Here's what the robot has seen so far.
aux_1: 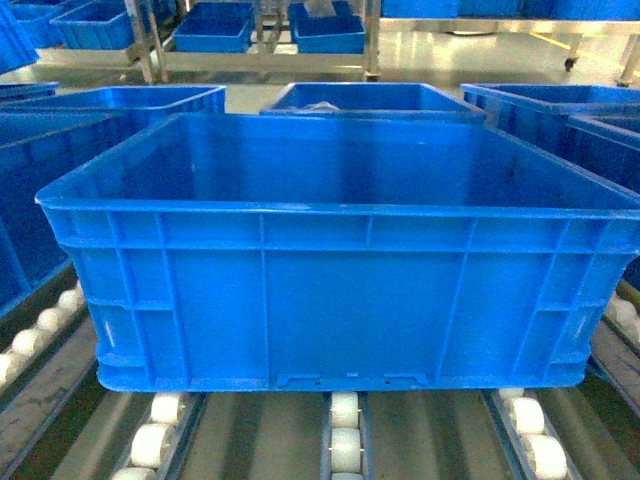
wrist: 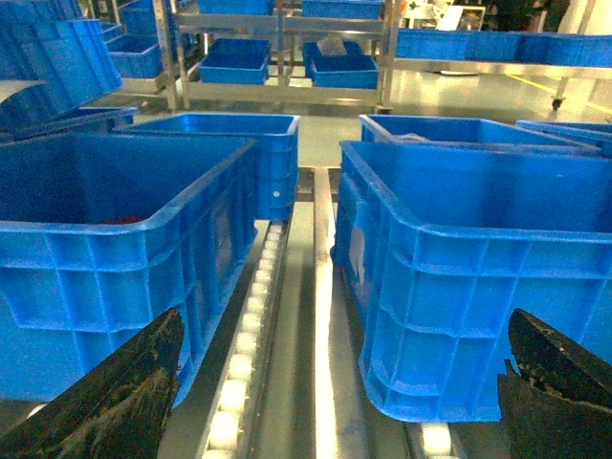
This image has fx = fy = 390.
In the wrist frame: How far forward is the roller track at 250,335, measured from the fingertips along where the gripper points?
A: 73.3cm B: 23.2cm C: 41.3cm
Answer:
B
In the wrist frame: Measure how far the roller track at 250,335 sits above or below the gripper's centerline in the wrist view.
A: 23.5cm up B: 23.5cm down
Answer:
B
